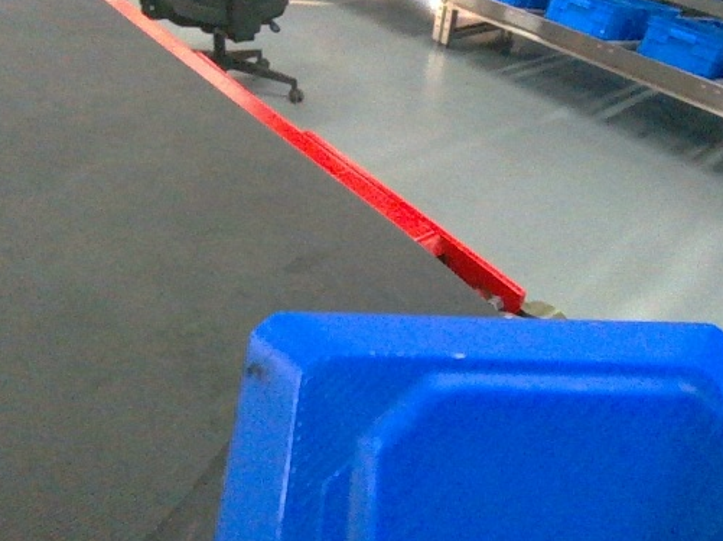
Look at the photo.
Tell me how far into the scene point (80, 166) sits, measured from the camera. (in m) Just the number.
0.596
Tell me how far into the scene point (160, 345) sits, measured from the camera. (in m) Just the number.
0.423
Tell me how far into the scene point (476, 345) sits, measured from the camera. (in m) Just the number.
0.069
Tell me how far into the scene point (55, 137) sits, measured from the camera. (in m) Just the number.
0.639
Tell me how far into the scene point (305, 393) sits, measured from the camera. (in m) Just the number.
0.068
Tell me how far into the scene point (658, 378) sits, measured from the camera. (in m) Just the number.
0.065
